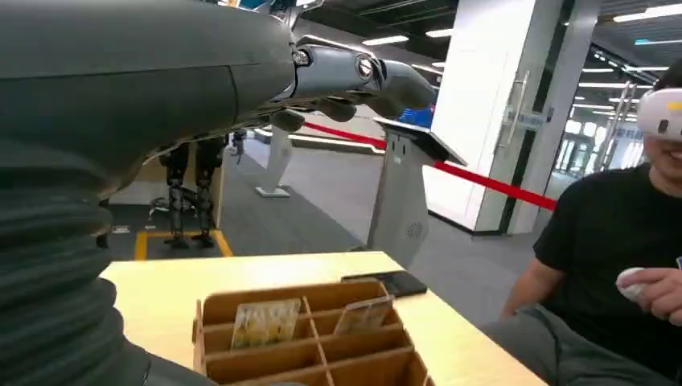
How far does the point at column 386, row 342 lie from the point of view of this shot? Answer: 361 millimetres.
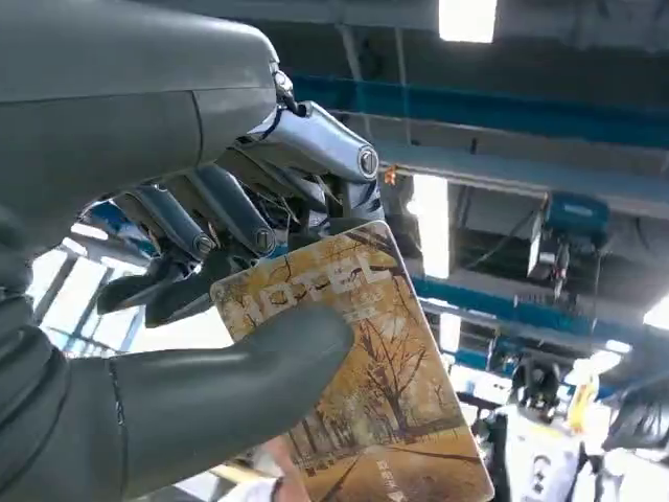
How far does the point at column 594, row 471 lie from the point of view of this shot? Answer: 1527 millimetres.
